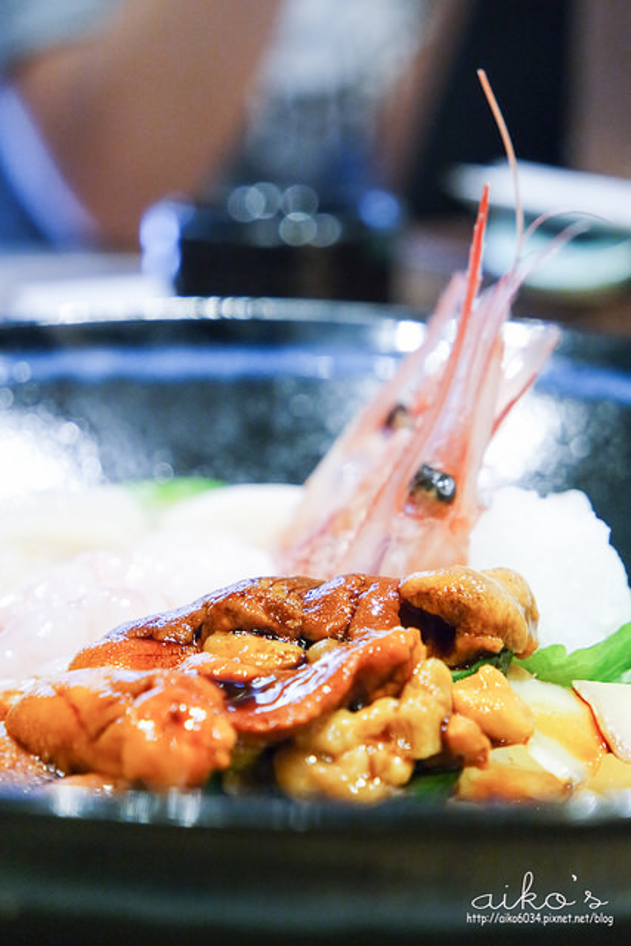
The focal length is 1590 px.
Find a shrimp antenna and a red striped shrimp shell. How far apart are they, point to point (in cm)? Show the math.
Shrimp antenna: at (507, 152), depth ≈ 27.3 cm
Red striped shrimp shell: at (424, 432), depth ≈ 28.6 cm
Difference in the image plane ≈ 4.9 cm
Depth difference = 28.6 − 27.3 = 1.3 cm
Total distance = √(difference in the image plane² + depth difference²) = √(4.9² + 1.3²) = 5.1 cm
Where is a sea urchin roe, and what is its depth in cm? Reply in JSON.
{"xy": [370, 742], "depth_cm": 21.7}
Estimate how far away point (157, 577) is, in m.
0.291
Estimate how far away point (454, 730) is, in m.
0.220
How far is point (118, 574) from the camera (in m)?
0.290
